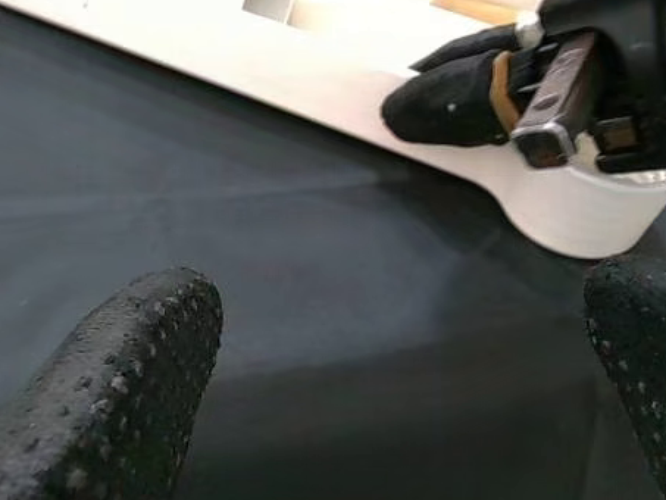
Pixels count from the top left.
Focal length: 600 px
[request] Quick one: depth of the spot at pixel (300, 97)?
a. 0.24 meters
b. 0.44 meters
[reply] a.
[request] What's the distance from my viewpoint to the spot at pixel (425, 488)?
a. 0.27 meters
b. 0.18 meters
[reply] b.
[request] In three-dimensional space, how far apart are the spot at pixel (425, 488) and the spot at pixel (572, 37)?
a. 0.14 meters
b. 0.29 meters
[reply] a.
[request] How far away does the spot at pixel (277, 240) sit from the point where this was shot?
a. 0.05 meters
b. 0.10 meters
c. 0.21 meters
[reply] c.
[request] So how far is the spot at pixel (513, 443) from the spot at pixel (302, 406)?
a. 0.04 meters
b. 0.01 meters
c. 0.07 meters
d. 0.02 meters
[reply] c.
